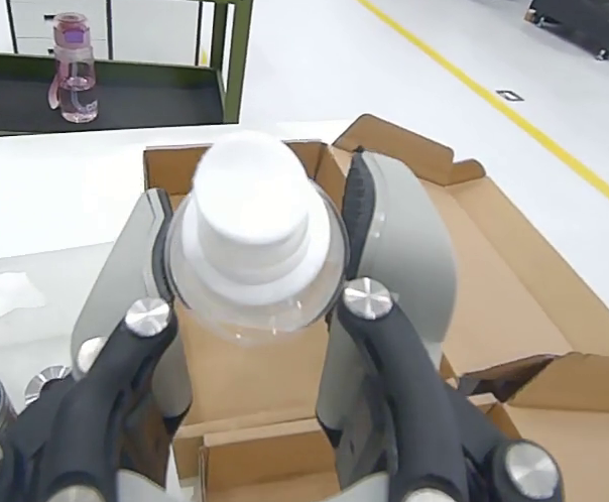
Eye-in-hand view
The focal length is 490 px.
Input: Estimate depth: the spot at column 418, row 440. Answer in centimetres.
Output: 7.2 cm
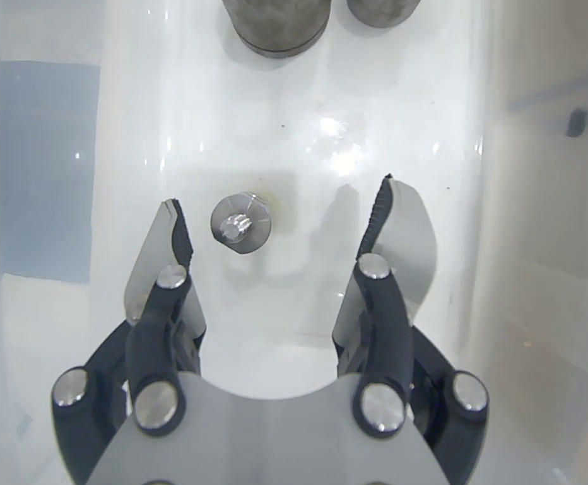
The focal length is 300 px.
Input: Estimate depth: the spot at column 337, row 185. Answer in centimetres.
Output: 16.2 cm
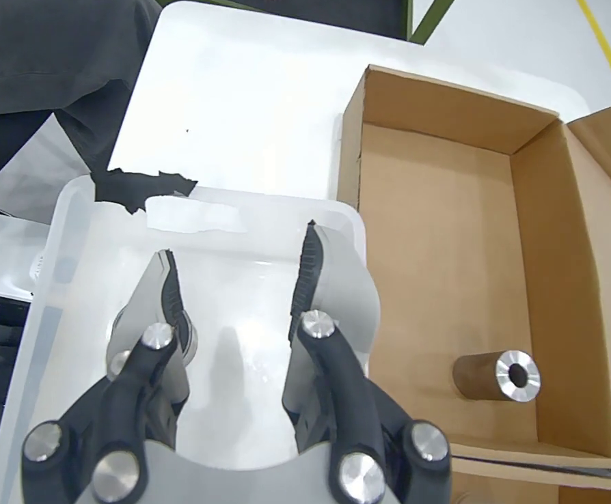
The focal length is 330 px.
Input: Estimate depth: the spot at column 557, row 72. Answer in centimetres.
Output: 162.7 cm
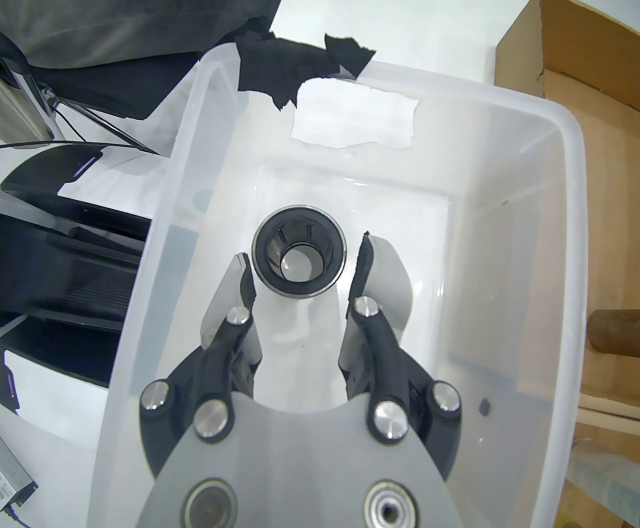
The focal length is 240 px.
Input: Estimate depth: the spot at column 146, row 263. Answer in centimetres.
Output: 10.1 cm
